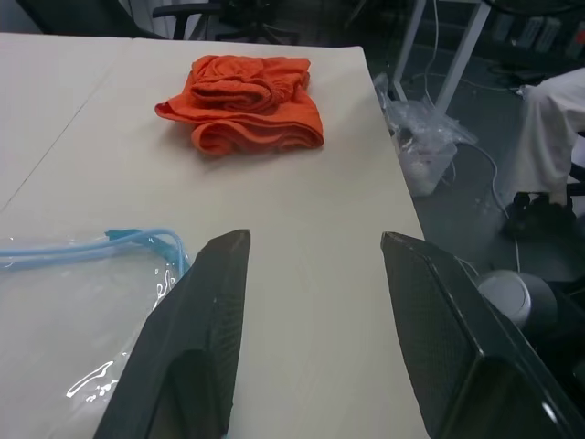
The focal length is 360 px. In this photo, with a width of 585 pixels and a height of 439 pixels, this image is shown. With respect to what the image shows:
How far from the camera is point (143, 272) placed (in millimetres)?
290

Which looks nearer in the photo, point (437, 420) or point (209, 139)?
point (437, 420)

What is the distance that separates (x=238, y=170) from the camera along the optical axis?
38.6cm

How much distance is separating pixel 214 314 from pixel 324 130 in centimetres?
40.3

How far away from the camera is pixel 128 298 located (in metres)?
0.27

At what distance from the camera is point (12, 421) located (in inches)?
8.42

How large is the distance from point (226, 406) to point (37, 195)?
0.39m

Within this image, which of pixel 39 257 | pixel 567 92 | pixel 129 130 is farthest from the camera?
pixel 567 92

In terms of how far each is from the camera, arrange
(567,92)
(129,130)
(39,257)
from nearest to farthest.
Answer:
(39,257) → (129,130) → (567,92)

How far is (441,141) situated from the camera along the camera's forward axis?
1.25 meters

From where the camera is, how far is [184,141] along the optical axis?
0.43 metres

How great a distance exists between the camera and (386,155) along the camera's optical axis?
0.40m

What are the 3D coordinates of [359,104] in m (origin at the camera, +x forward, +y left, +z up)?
(0.491, -0.094, 0.159)

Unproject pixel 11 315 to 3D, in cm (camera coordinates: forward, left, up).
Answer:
(26.8, 21.3, -7.4)

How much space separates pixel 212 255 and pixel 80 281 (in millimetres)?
264

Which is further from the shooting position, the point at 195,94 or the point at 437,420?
the point at 195,94

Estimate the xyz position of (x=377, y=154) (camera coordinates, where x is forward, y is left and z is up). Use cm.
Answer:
(40.4, -9.8, 7.4)

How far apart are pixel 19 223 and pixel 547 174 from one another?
121.2cm

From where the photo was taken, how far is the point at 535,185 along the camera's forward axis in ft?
3.39

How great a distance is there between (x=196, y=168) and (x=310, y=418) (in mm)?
275

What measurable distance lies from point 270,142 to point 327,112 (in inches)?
4.60

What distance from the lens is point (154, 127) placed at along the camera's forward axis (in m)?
0.45

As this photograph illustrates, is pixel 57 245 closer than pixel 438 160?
Yes
